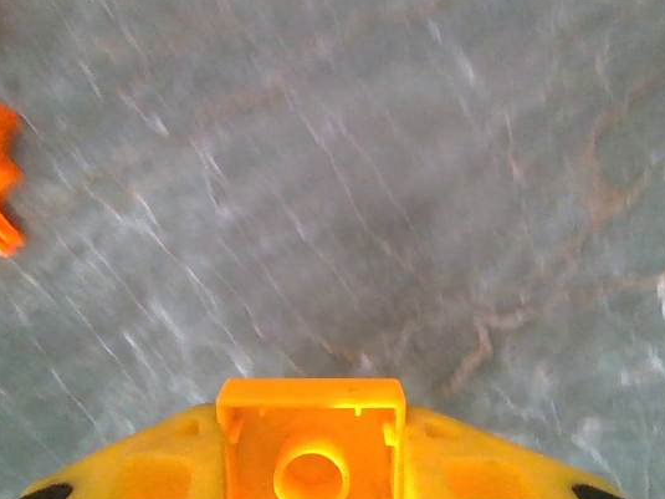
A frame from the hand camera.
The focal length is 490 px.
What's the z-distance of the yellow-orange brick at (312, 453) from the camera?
roughly 8.3 cm
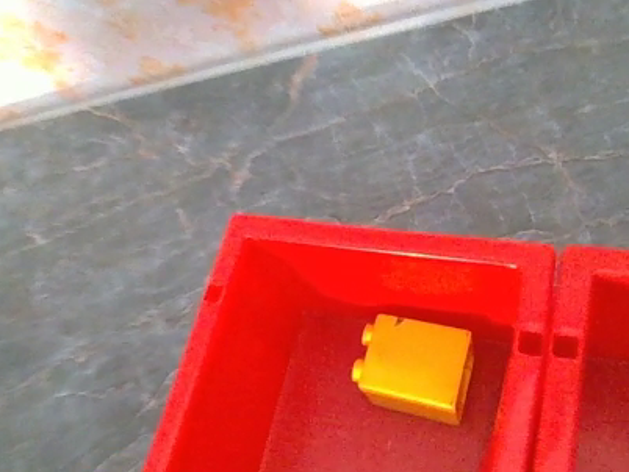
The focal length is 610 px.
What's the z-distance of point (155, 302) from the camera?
roughly 32.9 cm
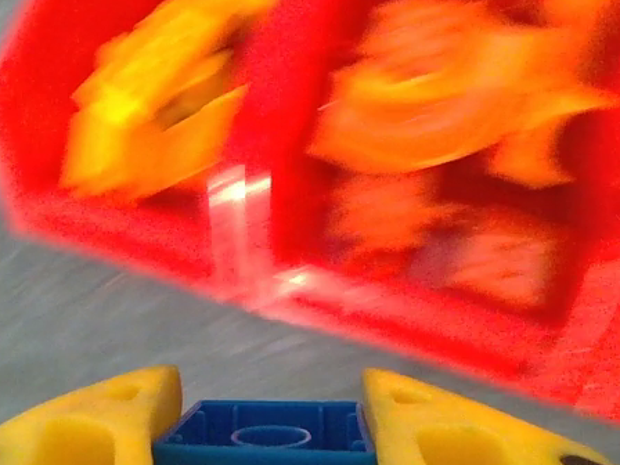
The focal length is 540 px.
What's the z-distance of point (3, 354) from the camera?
roughly 26.5 cm
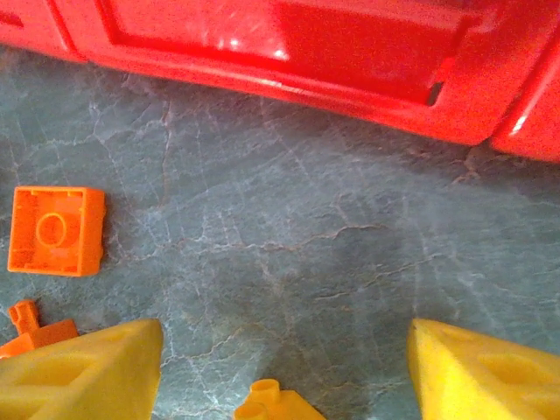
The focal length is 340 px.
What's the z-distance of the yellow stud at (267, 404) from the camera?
roughly 10.8 cm
